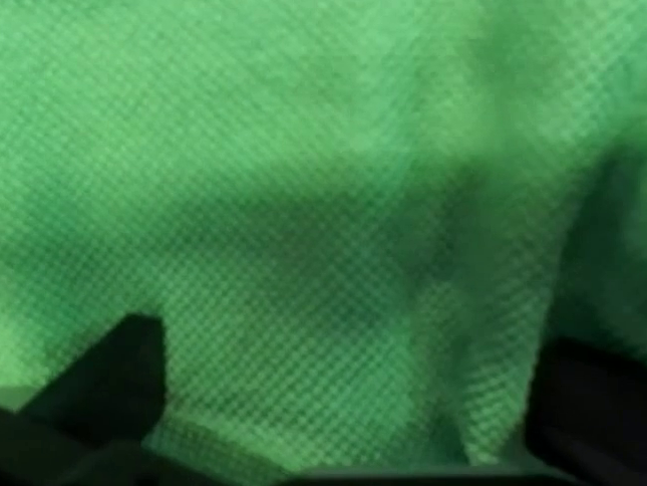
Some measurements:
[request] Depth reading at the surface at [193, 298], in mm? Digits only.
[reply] 135
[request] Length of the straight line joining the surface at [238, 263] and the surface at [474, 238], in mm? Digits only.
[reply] 41
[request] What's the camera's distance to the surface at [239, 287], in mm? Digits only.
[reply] 133
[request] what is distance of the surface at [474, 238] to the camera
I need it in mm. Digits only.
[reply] 130
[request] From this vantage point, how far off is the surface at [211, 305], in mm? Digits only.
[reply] 134
